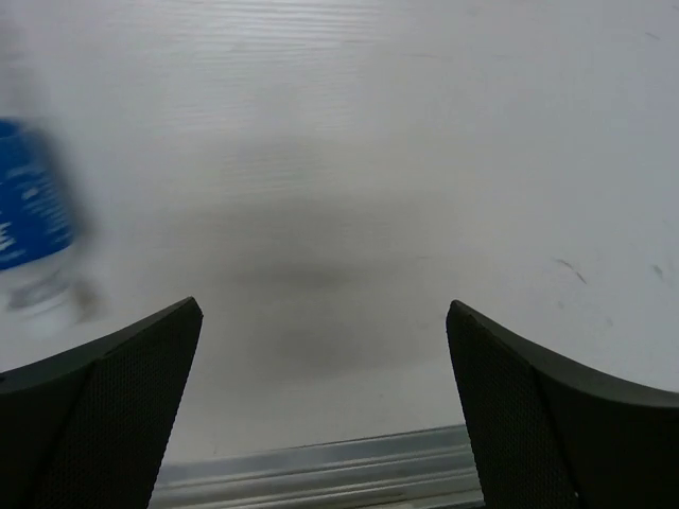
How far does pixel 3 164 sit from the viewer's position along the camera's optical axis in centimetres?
19.3

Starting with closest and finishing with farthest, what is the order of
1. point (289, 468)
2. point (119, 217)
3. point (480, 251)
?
point (119, 217) → point (480, 251) → point (289, 468)

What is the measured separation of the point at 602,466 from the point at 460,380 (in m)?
0.07

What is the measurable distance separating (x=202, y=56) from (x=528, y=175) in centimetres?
22.2

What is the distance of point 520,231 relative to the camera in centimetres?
30.0

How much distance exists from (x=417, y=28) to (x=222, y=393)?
0.28m

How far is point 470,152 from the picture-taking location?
27.4cm

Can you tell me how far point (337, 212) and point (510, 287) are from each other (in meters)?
0.15

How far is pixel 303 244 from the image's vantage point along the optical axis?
0.918 ft

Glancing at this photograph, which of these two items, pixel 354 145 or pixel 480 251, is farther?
pixel 480 251

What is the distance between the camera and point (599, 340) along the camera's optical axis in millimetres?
344

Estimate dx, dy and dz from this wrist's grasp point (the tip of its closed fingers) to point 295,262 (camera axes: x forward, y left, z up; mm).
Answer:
(134, 24, 16)

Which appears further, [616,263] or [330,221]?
[616,263]

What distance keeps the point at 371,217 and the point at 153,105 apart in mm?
149

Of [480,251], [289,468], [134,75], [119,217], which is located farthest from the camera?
[289,468]

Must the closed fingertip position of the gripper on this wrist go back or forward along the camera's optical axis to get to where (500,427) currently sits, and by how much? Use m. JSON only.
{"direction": "back", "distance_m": 0.050}

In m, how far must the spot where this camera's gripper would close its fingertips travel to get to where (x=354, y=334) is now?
0.17

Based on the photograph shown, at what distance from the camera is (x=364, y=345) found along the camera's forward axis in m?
0.31

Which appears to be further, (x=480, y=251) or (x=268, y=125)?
(x=480, y=251)

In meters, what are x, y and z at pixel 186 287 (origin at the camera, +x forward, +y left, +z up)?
(0.279, 0.103, -0.018)

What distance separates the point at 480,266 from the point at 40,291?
0.983 ft

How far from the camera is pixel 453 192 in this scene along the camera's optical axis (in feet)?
0.93

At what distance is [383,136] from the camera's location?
263 mm

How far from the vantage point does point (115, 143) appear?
0.796 feet

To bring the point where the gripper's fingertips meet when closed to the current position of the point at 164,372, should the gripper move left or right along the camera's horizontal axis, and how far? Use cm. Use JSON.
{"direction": "left", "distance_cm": 4.5}

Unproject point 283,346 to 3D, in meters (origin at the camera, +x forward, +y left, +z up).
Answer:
(0.304, 0.041, -0.062)

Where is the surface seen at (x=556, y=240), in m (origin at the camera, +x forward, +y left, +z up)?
(0.306, -0.161, 0.015)
